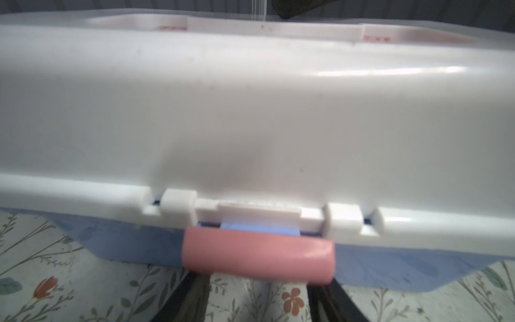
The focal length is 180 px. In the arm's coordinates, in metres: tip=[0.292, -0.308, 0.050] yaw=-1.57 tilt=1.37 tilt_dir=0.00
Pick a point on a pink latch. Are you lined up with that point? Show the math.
Pink latch: at (258, 258)
Where the gripper would land if lowered straight down: (256, 265)
Error right in the image ≈ 0.001 m
Error up in the image ≈ -0.016 m, ignoring height (the point only appears above the landing spot because of the viewpoint)
Image right, in the arm's axes = (cos(yaw), sin(yaw)) = (cos(-1.57), sin(-1.57)) = (0.001, -1.000)
Image up, in the arm's axes = (-sin(yaw), cos(yaw)) = (1.000, 0.001)
Move = error right × image right + error up × image up = 0.001 × (0.001, -1.000) + (-0.016) × (1.000, 0.001) = (-0.016, -0.001) m
Target = tip + move = (0.292, -0.308) + (-0.016, -0.001) = (0.276, -0.309) m
Distance to move = √((-0.016)² + (-0.001)²) = 0.016 m
Lined up (within 0.02 m)? 0.016 < 0.02, so yes
